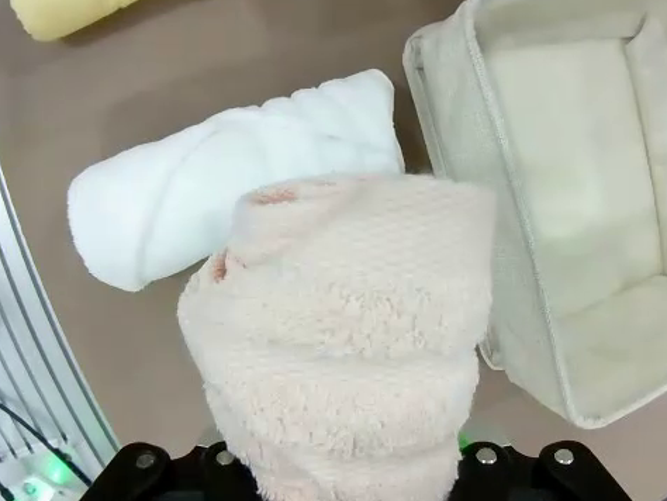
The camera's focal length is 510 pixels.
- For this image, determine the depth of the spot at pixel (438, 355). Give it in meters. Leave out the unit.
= 0.096
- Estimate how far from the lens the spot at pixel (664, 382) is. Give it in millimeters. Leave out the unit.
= 296
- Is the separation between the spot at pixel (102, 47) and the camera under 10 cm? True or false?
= false
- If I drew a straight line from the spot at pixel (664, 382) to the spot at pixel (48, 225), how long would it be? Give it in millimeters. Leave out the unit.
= 461
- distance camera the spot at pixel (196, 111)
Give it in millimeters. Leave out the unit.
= 346
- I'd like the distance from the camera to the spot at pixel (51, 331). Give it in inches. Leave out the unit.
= 19.3
